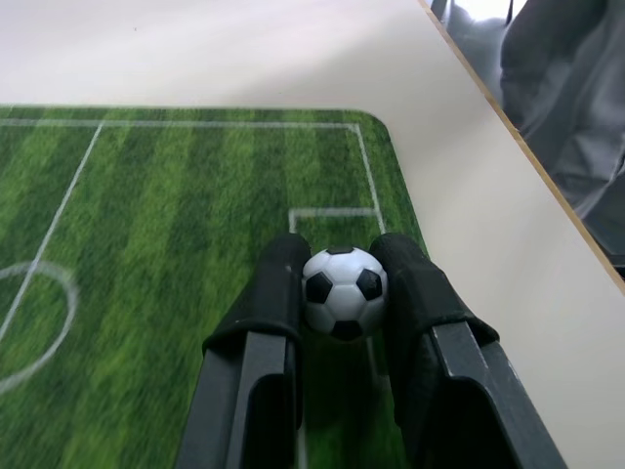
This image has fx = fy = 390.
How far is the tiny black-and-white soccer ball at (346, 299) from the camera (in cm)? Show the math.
Actual size ≈ 1.9 cm
Edge pixels: (343, 251), (349, 340)
Size in the image = √((349 − 343)² + (340 − 251)²) = 89 px
Distance from the camera = focal length × actual size ÷ size in the image = 390 × 1.9 ÷ 89 = 8.3 cm
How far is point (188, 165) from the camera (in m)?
0.14
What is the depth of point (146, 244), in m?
0.12
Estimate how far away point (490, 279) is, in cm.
12.7
